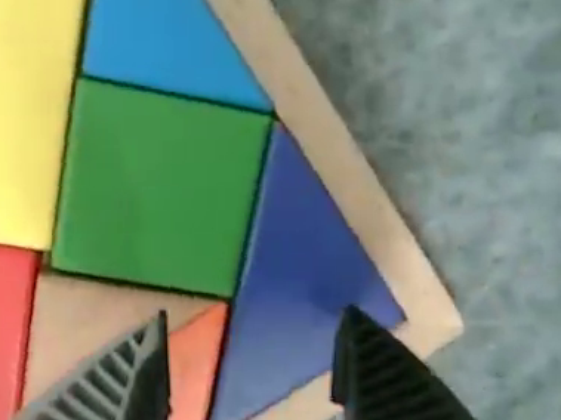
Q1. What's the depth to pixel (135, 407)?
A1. 10.1 cm

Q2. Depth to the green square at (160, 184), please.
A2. 13.2 cm

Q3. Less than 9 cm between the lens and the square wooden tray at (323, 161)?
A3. no

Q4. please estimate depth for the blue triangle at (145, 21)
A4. 12.6 cm

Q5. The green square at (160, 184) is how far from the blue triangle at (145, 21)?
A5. 3.0 cm

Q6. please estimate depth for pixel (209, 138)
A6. 13.1 cm

